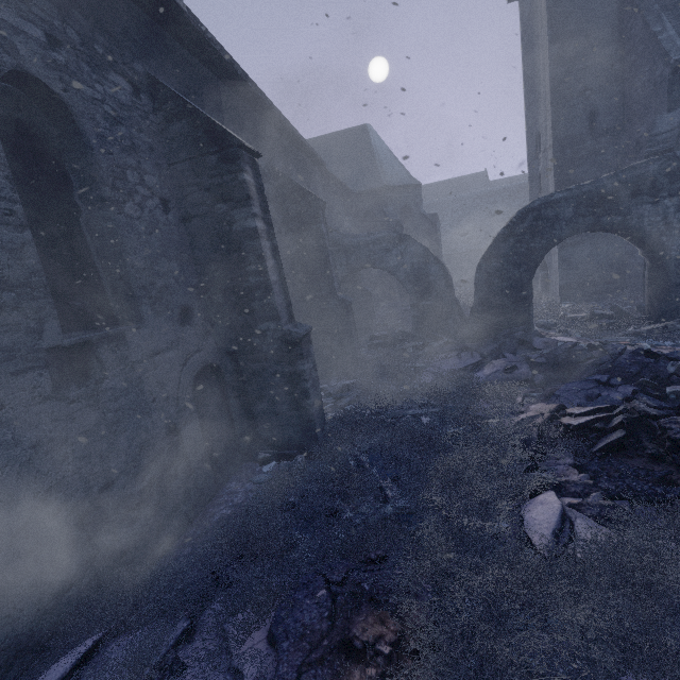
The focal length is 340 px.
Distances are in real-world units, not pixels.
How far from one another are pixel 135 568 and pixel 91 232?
3.89 m

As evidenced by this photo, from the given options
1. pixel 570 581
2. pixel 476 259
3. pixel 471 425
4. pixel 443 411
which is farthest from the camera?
pixel 476 259

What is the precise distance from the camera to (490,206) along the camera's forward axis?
35.9m

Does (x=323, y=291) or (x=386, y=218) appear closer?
(x=323, y=291)

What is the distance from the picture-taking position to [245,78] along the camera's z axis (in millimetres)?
6816

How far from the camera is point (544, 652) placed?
92.4 inches

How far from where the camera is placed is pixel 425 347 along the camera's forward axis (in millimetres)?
10414

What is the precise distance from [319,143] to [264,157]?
17317 mm

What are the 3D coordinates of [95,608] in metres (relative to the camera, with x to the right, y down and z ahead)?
(-2.34, 2.57, 3.25)

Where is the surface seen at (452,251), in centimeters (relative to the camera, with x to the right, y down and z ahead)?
(1120, -886, 3397)

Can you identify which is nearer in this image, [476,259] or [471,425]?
[471,425]

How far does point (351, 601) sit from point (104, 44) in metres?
6.77

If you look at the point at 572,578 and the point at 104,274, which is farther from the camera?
the point at 104,274

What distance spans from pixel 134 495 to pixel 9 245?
2.82 metres

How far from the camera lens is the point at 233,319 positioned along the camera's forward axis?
217 inches

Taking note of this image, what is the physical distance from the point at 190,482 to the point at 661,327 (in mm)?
10871

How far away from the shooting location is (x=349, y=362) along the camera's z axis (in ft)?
32.2

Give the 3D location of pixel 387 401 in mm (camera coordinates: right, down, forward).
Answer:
(935, 1209, 6727)

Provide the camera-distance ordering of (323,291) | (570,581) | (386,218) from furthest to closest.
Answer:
(386,218) > (323,291) > (570,581)

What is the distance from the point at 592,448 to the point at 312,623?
12.6 ft

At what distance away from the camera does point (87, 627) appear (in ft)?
9.75

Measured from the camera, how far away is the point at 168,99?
15.9 ft

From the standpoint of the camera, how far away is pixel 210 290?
18.0 feet
